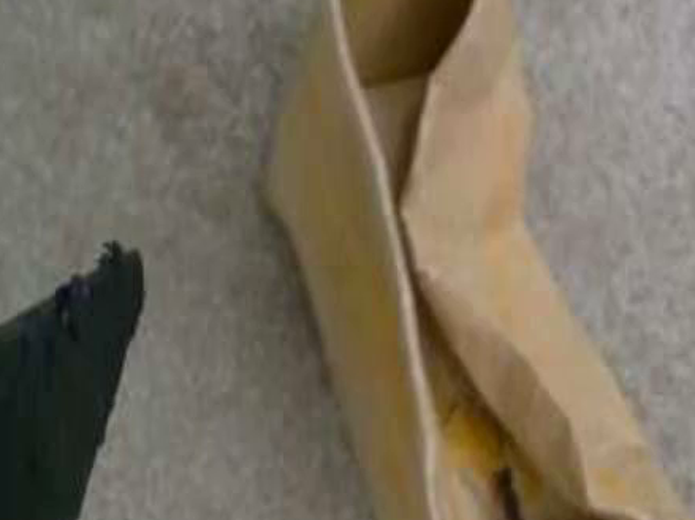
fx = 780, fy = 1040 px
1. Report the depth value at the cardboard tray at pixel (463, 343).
I'd say 0.218 m.
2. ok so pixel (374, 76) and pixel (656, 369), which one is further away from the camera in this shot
The farther one is pixel (656, 369).
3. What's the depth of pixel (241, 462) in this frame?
0.214 m, roughly.
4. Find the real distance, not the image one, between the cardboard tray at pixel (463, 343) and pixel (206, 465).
About 0.075 m.
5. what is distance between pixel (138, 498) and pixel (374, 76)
I get 0.110 m.
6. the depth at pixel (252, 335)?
The camera is 0.224 m from pixel (252, 335).
